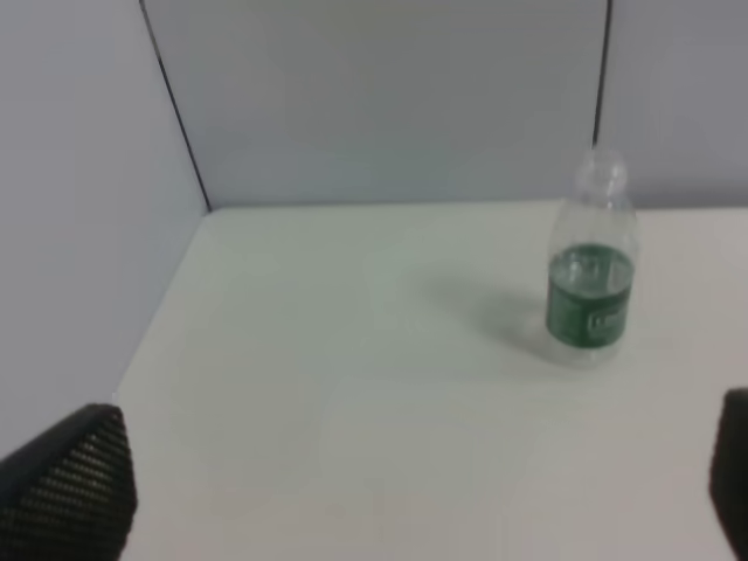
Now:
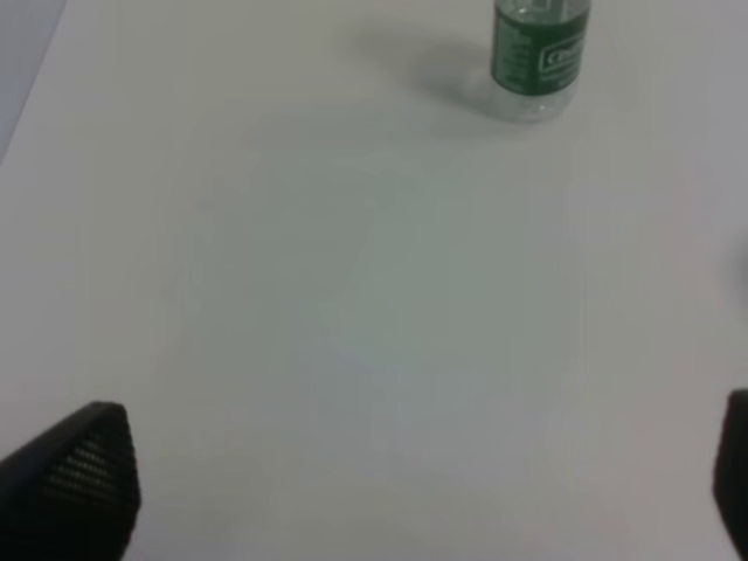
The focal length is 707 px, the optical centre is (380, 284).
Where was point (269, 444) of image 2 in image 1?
out of view
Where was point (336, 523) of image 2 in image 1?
out of view
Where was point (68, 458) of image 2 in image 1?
on the gripper
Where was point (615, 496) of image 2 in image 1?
out of view
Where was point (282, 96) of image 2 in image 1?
[365, 332]
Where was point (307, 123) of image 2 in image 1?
[386, 357]
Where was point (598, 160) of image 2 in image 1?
[644, 409]
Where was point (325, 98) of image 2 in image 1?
[402, 336]
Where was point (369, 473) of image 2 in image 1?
out of view
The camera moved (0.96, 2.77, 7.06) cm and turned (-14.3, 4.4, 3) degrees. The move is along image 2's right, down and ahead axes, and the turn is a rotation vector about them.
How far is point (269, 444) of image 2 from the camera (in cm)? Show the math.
In image 1: out of view, so can't triangulate
Depth by eye ≈ 33.5 cm
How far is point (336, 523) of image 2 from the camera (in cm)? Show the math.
In image 1: out of view, so can't triangulate
Depth by eye ≈ 31.1 cm
